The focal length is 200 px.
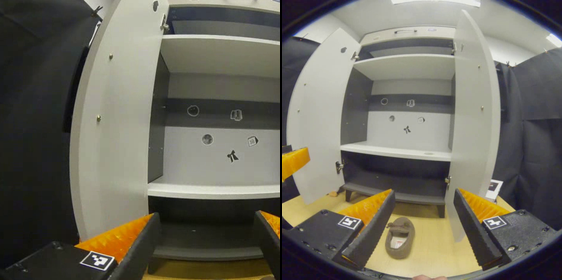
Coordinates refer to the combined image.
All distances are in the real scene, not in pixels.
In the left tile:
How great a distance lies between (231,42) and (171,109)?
369 mm

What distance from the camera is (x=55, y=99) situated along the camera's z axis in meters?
0.865

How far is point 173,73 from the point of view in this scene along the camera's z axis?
72.0cm

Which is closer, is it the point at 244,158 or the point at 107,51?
the point at 107,51

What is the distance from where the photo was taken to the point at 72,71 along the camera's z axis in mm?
953

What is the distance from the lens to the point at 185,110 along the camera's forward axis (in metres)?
0.711

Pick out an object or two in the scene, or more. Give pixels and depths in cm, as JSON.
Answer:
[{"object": "back panel", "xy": [227, 152], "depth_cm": 66.8}]

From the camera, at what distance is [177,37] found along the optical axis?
0.466m

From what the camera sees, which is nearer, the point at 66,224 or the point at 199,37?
the point at 199,37

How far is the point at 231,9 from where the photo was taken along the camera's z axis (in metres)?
0.430

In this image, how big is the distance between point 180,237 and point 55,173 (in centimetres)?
64.9

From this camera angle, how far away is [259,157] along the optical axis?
0.626m

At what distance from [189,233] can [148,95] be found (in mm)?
468

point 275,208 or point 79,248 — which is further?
point 275,208

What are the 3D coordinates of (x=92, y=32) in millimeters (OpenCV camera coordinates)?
(-374, -731, 1032)

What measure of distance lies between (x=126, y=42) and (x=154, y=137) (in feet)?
1.157

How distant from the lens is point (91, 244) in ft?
0.348

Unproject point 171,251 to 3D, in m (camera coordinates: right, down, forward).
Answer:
(0.049, 0.325, 0.419)
